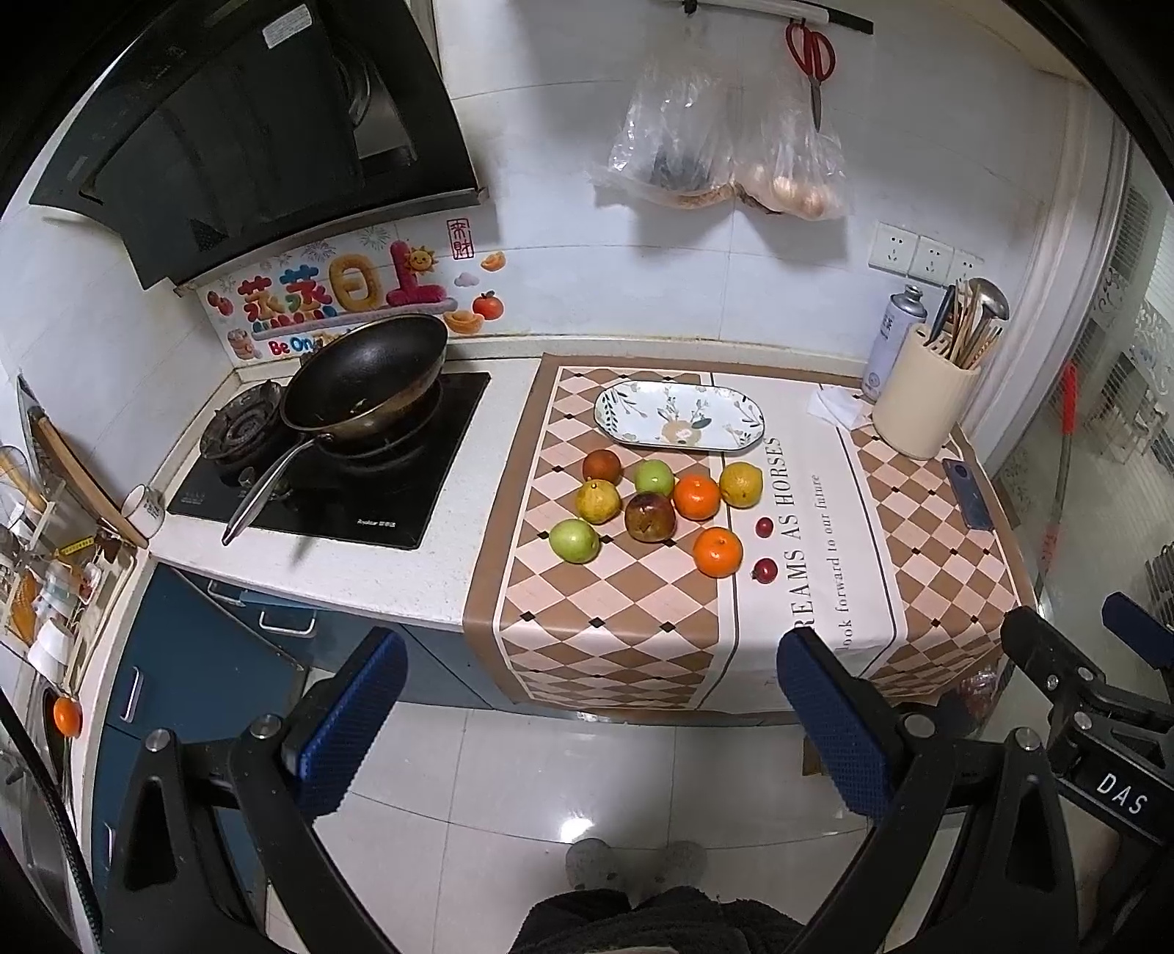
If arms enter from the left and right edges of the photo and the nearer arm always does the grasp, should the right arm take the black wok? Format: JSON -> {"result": "no"}
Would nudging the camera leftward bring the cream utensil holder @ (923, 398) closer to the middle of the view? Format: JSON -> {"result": "no"}
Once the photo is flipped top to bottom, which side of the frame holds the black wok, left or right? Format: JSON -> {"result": "left"}
